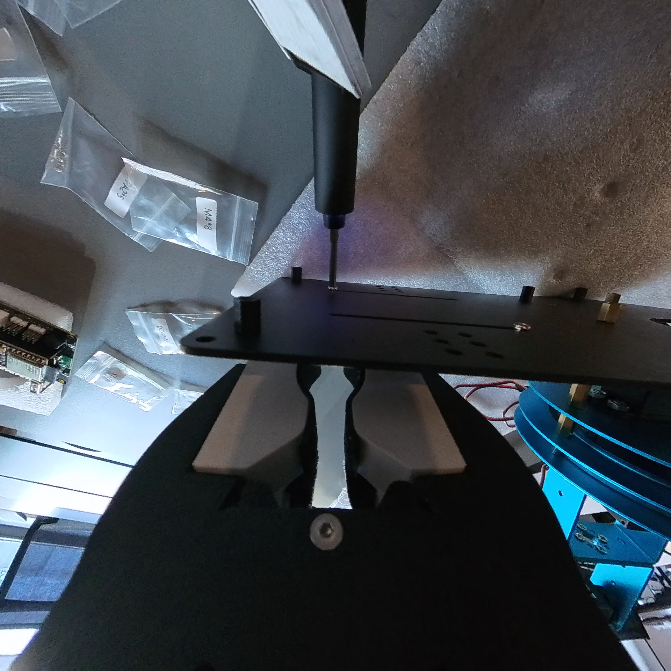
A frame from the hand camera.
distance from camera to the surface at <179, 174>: 14 cm
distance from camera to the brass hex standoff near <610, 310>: 12 cm
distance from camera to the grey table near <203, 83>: 12 cm
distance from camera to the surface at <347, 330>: 8 cm
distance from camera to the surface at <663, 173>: 15 cm
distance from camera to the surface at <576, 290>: 19 cm
